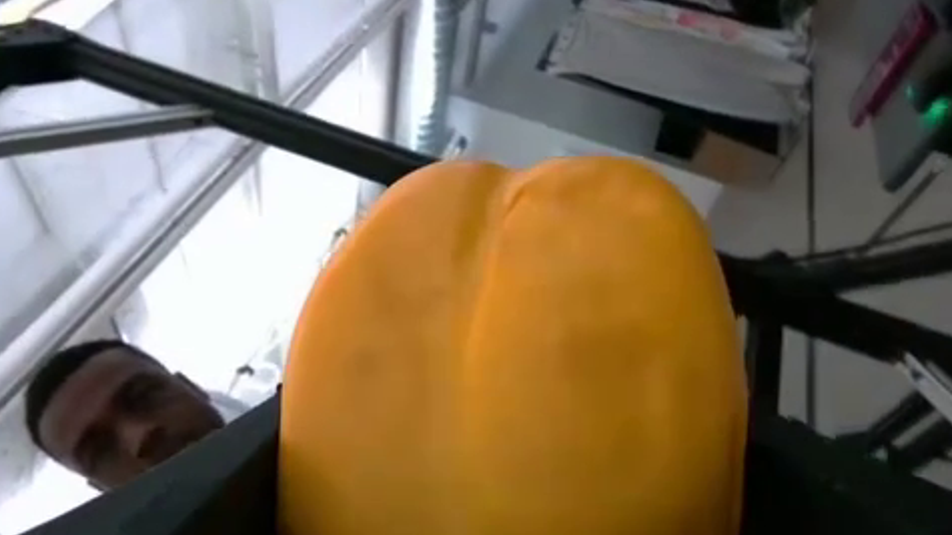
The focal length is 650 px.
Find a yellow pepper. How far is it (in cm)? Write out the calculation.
Location: (510, 373)
Opposite edges: (281, 400), (746, 400)
Size in pixels = 746 - 281 = 465 px
Real size: about 6.2 cm
Depth = focal length * real size / size in pixels = 650 * 6.2 / 465 = 8.7 cm
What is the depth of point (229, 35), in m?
3.369
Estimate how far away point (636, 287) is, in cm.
8.6
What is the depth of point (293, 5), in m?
3.847
